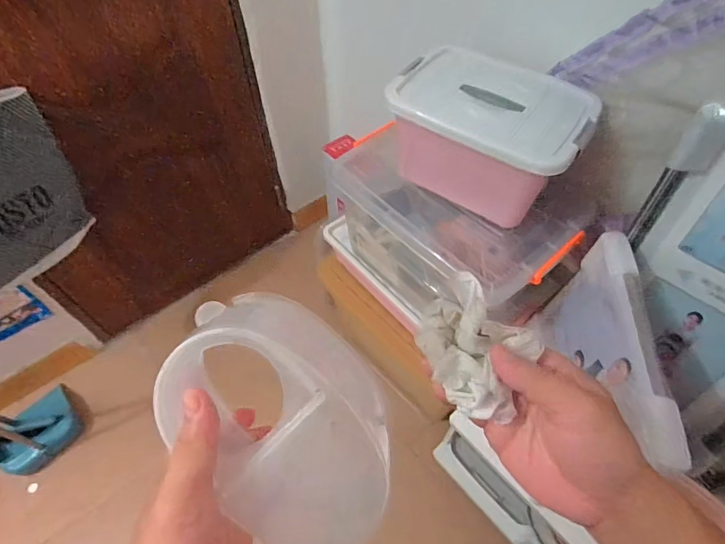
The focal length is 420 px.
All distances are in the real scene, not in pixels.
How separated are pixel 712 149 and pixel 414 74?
0.50 meters

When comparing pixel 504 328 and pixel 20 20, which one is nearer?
pixel 504 328

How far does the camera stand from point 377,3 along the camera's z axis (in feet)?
4.43

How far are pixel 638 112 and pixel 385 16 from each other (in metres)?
0.91

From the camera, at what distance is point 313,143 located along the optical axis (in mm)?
1595

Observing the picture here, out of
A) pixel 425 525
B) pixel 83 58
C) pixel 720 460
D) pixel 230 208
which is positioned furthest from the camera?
pixel 230 208

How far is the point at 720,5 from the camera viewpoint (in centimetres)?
58.6

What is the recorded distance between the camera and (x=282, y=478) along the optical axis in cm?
23.3

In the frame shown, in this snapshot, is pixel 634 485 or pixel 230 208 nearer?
pixel 634 485

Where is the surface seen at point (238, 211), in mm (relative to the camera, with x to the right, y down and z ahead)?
(-480, -235, 1631)

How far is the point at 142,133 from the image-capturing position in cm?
129.5

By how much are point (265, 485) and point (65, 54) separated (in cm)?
123.6

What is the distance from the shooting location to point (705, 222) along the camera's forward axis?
0.67m

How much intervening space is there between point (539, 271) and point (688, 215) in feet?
0.80

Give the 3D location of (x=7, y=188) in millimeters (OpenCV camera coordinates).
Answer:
(-858, -202, 1026)

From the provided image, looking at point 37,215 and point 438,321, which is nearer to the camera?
point 438,321

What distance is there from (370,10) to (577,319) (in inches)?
45.36

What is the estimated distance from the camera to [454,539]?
4.239 ft

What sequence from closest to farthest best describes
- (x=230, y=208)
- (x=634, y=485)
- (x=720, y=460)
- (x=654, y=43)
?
(x=634, y=485), (x=654, y=43), (x=720, y=460), (x=230, y=208)

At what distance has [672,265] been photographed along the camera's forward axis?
73.0cm

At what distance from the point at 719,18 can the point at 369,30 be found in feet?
3.39

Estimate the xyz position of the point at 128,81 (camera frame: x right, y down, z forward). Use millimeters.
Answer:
(-651, -530, 1178)

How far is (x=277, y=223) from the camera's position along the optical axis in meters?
1.74
